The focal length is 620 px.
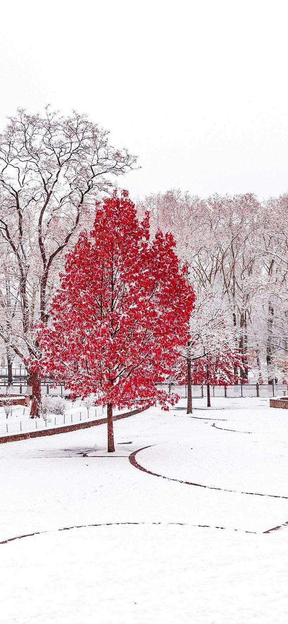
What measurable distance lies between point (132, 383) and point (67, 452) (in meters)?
3.89

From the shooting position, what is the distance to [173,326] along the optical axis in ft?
62.9

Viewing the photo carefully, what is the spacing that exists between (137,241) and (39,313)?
42.8 ft

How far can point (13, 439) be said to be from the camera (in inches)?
898

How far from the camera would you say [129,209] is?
19471 mm

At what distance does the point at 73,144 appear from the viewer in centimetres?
2793

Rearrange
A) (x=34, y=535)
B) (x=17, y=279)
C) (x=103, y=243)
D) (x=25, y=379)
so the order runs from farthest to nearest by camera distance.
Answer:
(x=25, y=379) > (x=17, y=279) > (x=103, y=243) > (x=34, y=535)

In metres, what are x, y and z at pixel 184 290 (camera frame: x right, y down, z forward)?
(1.28, -0.72, 19.95)

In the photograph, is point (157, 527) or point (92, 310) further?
point (92, 310)

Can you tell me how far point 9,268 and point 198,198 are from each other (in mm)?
23360

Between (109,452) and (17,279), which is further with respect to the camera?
(17,279)

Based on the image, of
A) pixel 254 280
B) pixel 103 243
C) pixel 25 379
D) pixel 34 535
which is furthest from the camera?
pixel 25 379

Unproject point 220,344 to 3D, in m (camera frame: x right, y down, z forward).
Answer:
(4.36, 1.82, 36.05)

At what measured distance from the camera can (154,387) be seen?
63.4 feet

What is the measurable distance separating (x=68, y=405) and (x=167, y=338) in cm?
1855

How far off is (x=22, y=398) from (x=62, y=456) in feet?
55.4

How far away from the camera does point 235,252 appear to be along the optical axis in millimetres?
49293

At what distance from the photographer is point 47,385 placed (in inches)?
1719

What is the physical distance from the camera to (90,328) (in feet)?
62.9

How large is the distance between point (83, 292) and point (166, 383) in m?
30.1

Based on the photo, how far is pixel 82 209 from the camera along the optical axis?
29.3 m

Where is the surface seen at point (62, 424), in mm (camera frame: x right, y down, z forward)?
(-3623, 4946, 28172)
